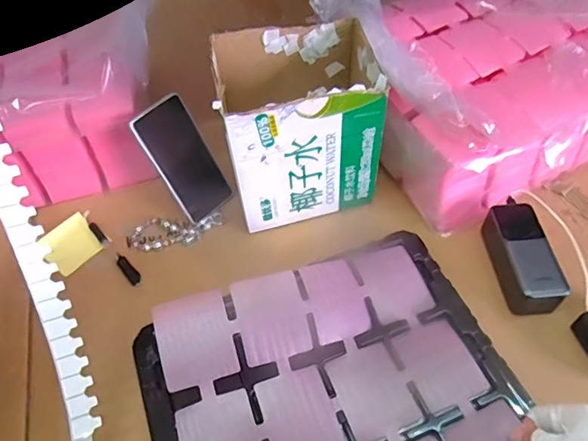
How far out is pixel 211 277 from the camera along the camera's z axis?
61.4 cm

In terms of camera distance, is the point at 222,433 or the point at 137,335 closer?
the point at 222,433

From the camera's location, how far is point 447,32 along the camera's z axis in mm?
619

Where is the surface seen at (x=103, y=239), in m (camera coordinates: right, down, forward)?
(-0.260, 0.025, 0.644)

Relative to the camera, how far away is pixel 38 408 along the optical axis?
52.3 cm

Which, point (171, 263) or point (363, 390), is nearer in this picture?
point (363, 390)

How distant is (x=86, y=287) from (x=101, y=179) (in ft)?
0.565

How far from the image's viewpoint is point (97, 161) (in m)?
0.655

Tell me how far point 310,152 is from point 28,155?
367 millimetres

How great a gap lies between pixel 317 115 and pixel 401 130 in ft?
0.485

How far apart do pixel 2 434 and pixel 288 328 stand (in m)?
0.324

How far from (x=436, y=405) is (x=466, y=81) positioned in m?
0.380

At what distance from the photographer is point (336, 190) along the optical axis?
0.617 metres

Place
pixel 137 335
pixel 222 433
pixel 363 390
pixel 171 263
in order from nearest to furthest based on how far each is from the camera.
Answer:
pixel 222 433 → pixel 363 390 → pixel 137 335 → pixel 171 263

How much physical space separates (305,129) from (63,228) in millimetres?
369

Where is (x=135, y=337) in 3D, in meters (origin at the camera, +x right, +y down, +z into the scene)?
(-0.185, 0.137, 0.550)

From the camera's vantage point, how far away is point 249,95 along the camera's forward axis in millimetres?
621

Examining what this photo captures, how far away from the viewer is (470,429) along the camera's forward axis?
1.537 ft

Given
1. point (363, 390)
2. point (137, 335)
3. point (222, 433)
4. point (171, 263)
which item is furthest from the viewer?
point (171, 263)

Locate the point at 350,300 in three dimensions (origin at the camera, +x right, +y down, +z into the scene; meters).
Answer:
(0.065, 0.092, 0.539)

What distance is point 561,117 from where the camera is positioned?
21.42 inches

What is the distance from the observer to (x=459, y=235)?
2.061 ft

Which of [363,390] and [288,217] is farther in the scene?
[288,217]
